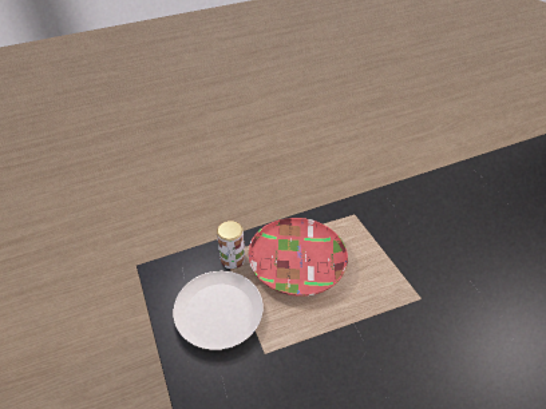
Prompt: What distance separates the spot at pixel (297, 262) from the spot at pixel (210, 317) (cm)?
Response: roughly 27 centimetres

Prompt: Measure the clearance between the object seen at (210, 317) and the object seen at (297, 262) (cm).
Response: roughly 2 centimetres

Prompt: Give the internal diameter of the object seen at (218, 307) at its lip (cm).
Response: roughly 21 centimetres

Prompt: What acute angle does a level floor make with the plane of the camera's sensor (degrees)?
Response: roughly 47°

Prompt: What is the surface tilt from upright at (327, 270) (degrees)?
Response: roughly 88°

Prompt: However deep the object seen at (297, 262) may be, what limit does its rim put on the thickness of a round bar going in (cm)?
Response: roughly 25 centimetres

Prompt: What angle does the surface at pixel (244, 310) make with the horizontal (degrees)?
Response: roughly 0°

